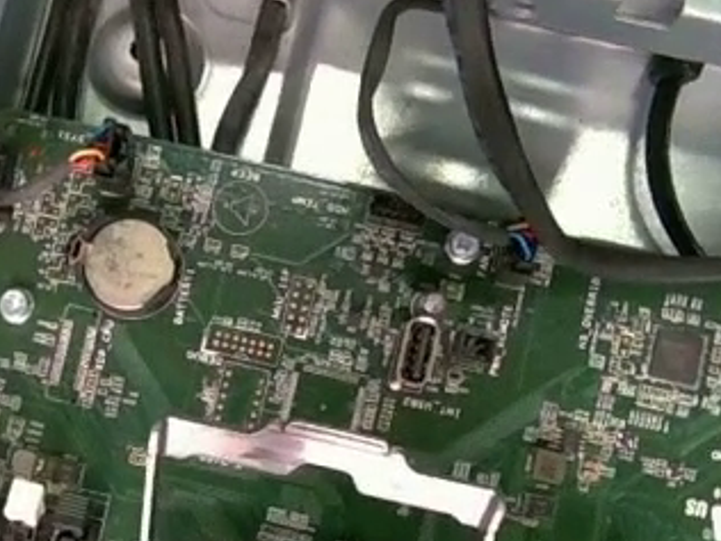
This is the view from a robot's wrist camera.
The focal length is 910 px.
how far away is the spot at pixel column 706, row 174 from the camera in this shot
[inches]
around 8.8 in
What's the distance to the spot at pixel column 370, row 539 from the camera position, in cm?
around 19.4 cm
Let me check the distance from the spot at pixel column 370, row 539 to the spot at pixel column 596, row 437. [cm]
around 5.5 cm
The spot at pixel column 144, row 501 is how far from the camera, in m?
around 0.184 m
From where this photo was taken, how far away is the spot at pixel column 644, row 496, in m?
around 0.200 m
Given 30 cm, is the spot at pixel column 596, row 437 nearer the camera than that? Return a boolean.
true
